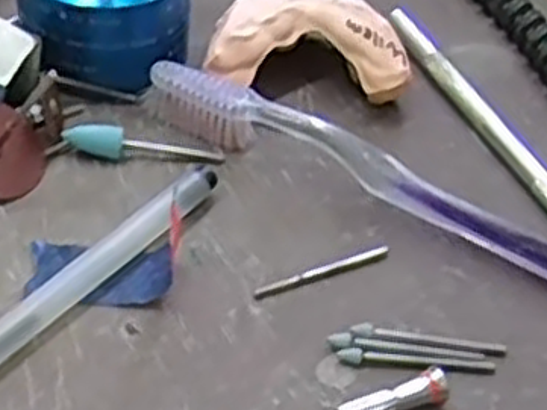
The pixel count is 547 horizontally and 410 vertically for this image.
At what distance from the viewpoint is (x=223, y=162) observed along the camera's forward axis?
320 mm

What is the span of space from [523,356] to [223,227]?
0.09 meters

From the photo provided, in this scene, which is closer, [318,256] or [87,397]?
[87,397]

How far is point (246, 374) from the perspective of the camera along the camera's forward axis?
261 millimetres

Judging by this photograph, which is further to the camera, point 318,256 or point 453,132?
point 453,132

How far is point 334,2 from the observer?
0.34 m

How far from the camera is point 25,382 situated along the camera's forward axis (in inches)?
9.87

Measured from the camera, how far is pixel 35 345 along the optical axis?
0.26 meters

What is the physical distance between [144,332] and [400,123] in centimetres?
12.8

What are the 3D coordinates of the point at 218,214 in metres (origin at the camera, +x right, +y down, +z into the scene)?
(-0.016, 0.003, 0.303)

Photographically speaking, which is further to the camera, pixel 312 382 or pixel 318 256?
pixel 318 256

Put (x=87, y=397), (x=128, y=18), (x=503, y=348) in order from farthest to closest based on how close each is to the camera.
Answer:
(x=128, y=18) → (x=503, y=348) → (x=87, y=397)

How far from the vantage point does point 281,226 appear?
0.30m

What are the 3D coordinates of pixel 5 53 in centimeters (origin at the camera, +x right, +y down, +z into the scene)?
(-8.4, -4.8, 31.3)

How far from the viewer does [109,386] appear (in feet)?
0.83

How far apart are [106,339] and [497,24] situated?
206 millimetres

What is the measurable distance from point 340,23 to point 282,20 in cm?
1.9

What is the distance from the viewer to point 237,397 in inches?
10.05

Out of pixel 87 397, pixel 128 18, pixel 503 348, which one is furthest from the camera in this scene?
pixel 128 18

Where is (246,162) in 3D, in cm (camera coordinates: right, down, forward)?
(-0.9, -1.3, 32.0)

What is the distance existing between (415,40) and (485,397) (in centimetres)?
15.3

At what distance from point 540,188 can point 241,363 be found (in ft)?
0.39

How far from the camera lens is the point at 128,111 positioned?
333mm
